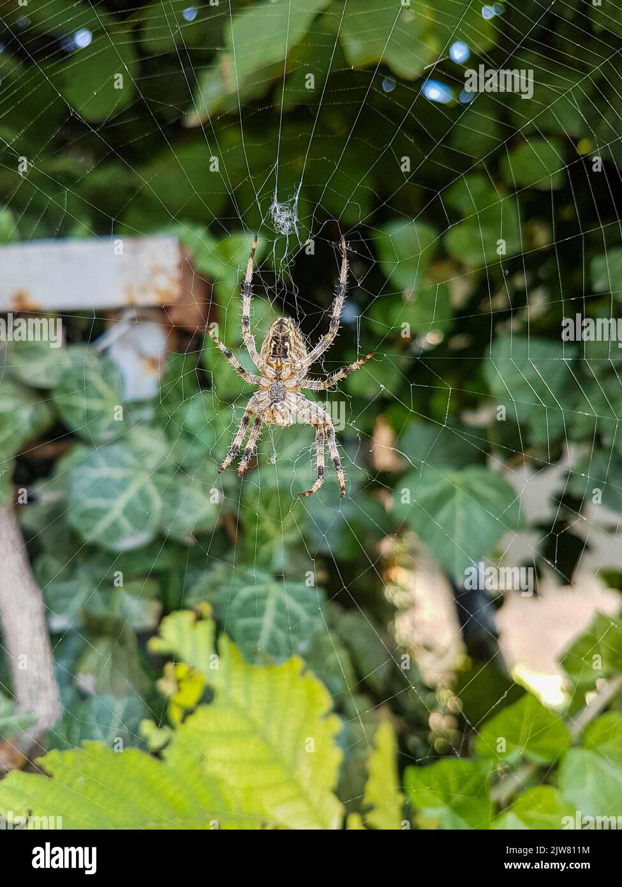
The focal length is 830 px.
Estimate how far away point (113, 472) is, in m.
0.23
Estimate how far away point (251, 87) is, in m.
0.22
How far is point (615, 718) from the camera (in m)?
0.21
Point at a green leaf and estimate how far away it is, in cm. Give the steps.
Pixel: (261, 732)
Edges: (174, 621), (335, 827)
Size in the image = √((335 - 174)² + (827 - 621)²) = 261 px
Actual size ≈ 6.5 cm
Depth = focal length · actual size / size in the image = 830 · 6.5 / 261 = 20.7 cm
